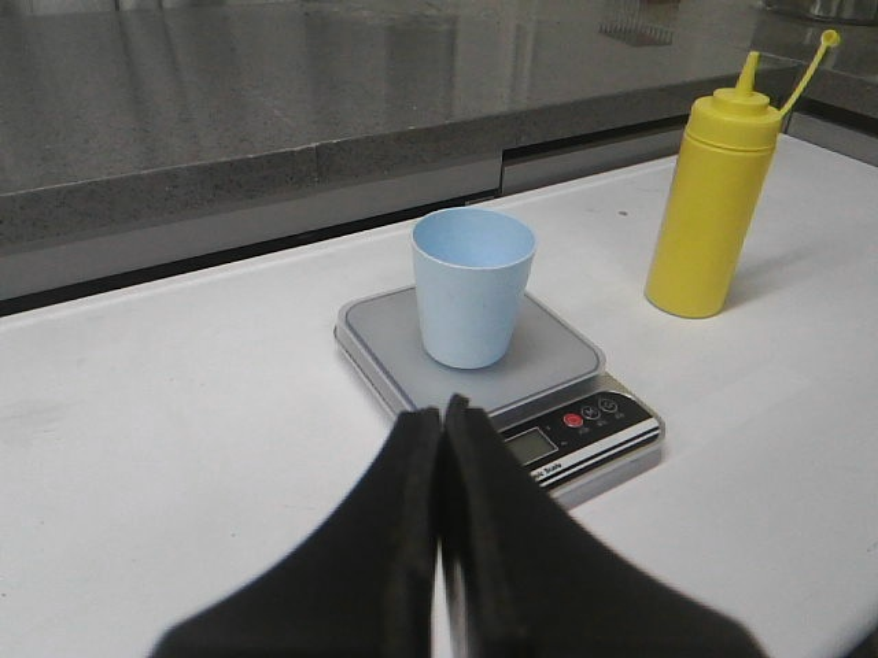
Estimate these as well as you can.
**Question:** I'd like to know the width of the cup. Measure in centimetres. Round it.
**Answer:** 6

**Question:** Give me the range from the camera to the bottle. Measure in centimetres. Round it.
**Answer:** 50

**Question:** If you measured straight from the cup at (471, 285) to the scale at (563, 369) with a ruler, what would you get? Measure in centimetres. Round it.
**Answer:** 10

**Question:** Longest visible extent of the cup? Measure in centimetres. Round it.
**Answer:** 10

